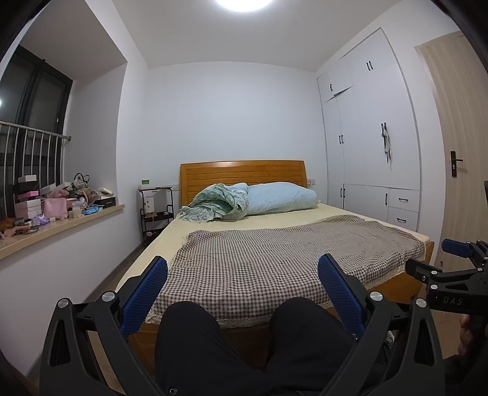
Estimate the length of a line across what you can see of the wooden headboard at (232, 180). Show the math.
Physical span ≈ 170.4 cm
Edge pixels: (179, 184), (306, 175)
Span in the image = sqrt((306 - 179)^2 + (184 - 175)^2) = 127 px
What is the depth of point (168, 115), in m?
2.182
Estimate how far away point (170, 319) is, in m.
0.339
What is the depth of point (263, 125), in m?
2.420
